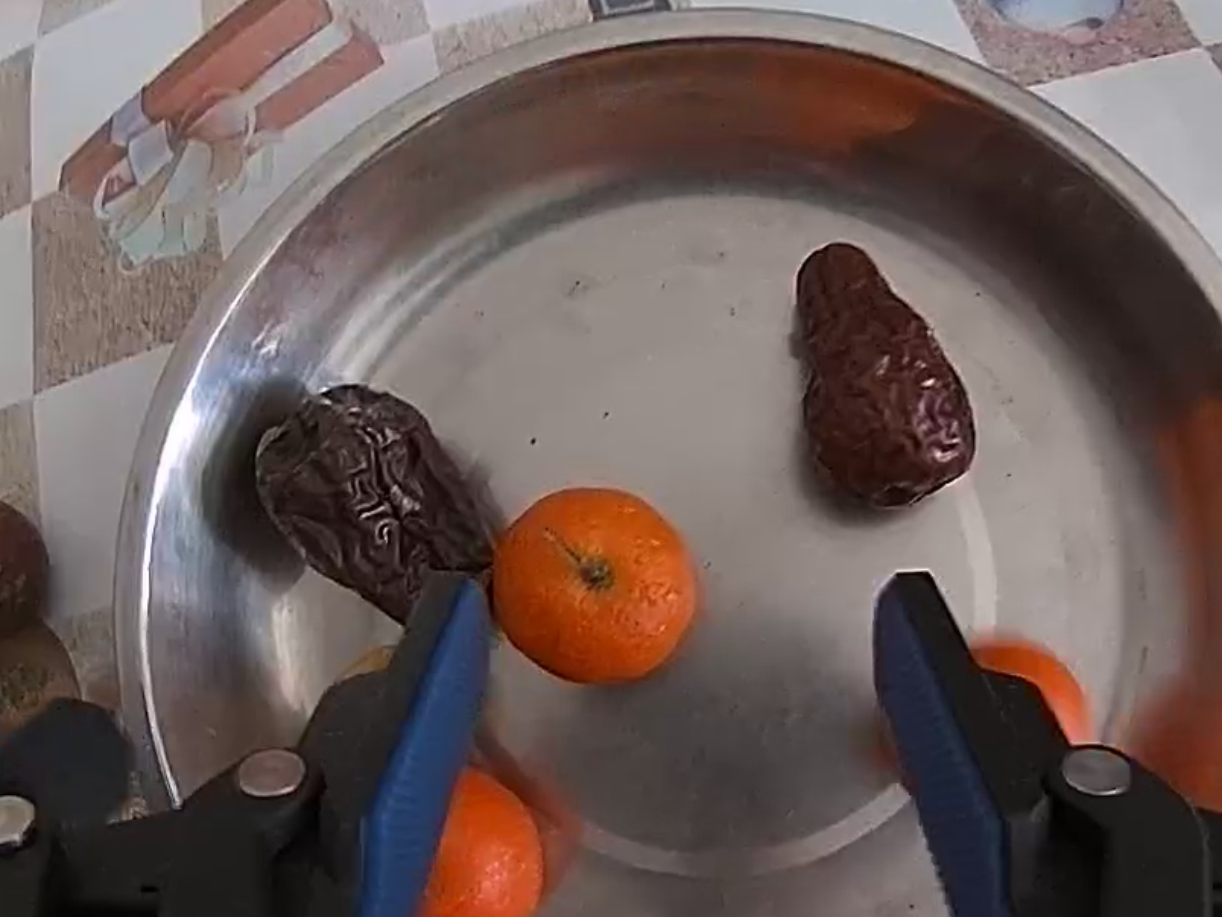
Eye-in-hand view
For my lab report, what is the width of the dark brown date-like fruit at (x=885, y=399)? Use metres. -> around 0.026m
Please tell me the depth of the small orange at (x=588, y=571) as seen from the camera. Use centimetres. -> around 15.4cm
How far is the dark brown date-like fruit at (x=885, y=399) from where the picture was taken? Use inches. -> around 6.2in
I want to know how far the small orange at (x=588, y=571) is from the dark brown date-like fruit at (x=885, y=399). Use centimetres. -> around 5.8cm
